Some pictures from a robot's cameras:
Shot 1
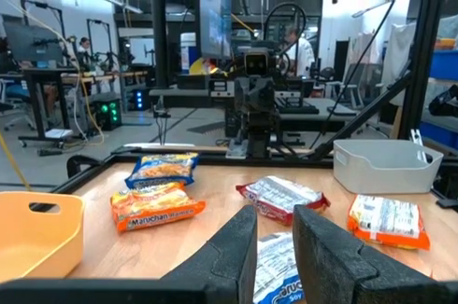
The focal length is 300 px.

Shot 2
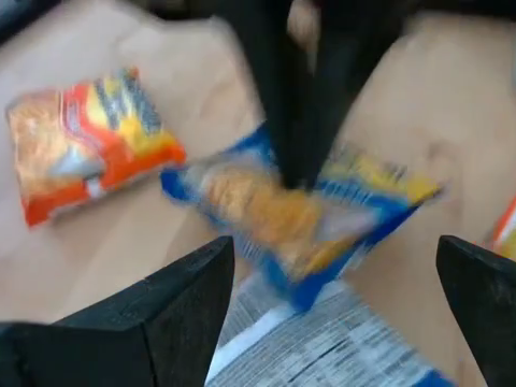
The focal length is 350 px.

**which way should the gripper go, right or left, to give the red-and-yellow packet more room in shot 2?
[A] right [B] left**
[A]

